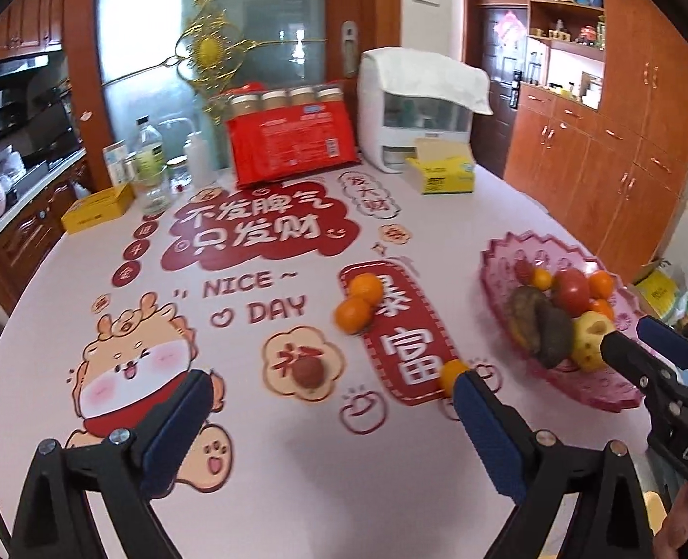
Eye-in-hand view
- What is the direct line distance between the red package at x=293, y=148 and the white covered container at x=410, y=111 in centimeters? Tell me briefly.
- That's roughly 26.8 centimetres.
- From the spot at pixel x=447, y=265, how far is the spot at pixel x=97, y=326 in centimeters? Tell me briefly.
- My estimate is 50.4 centimetres.
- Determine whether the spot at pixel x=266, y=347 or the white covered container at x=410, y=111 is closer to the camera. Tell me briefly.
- That would be the spot at pixel x=266, y=347.
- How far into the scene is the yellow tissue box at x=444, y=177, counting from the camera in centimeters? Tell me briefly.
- 56.6 centimetres or so.
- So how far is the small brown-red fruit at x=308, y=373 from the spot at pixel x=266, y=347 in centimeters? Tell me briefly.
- Straight line: 7.2 centimetres.
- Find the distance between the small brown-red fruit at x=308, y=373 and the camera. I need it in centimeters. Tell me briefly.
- Looks like 25.2 centimetres.
